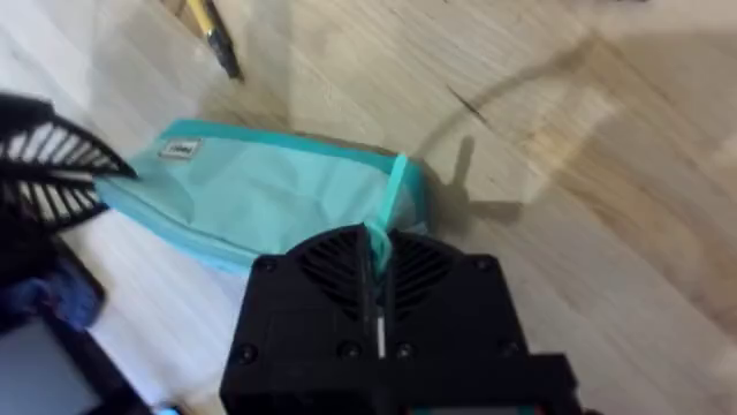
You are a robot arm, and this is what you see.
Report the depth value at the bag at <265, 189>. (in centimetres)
That's 24.2 centimetres.
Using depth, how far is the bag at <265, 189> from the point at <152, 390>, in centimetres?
About 32.8 centimetres apart.
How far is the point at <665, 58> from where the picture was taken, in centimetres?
Around 19.8 centimetres.
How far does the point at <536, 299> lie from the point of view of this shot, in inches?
Looks like 10.0 inches.
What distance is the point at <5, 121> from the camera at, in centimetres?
It's roughly 21.3 centimetres from the lens.
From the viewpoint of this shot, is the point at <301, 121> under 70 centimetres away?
yes
